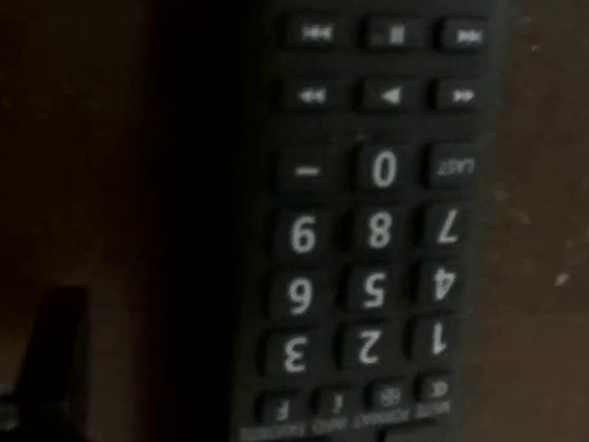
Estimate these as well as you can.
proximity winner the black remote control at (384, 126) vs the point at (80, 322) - the point at (80, 322)
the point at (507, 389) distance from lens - 23.1 centimeters
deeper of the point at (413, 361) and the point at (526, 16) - the point at (526, 16)
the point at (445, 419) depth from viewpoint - 18.6 centimeters
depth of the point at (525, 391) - 23.4 centimeters
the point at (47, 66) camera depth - 16.1 centimeters
